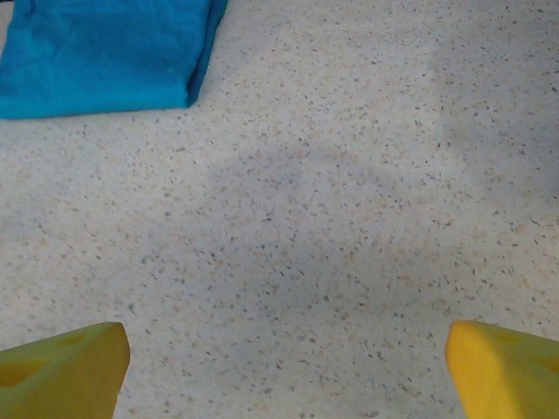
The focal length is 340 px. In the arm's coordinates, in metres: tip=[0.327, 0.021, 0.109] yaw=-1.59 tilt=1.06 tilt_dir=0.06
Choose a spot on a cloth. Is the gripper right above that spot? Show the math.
Cloth: pixel (79, 57)
Spot straight below the gripper: (310, 387)
Error right in the image ~ -0.190 m
Error up in the image ~ 0.261 m
Image right, in the arm's axes = (cos(yaw), sin(yaw)) = (cos(-1.59), sin(-1.59)) = (-0.019, -1.000)
Image up, in the arm's axes = (-sin(yaw), cos(yaw)) = (1.000, -0.019)
Move = error right * image right + error up * image up = -0.190 * (-0.019, -1.000) + 0.261 * (1.000, -0.019) = (0.265, 0.185) m
Goal = tip + move = (0.327, 0.021) + (0.265, 0.185) = (0.592, 0.206) m
Length of the move = sqrt(0.265**2 + 0.185**2) = 0.323 m
Lined up (within 0.02 m)? 0.323 >= 0.02, so no
